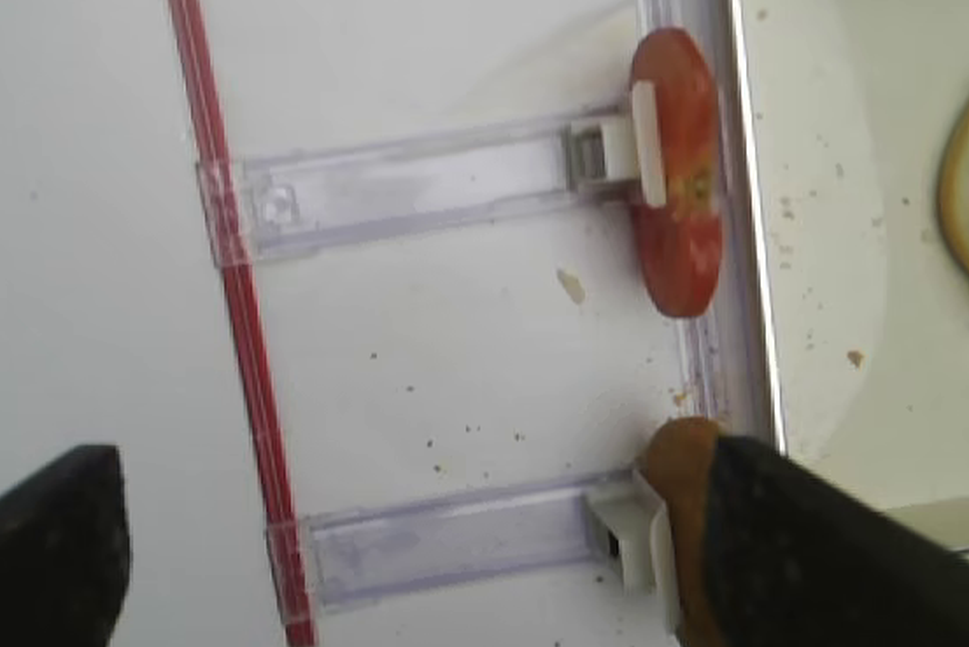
Given the gripper's current pointing direction, how far ahead of the fingertips is the tray stand tomato slices at pixel [677, 188] in inches? Roughly is fine.
=> 6 inches
how much do we shift the wrist sideways to center the fingers on the tray stand tomato slices at pixel [677, 188]
I need it in inches. Roughly is fine.
=> right: 3 inches
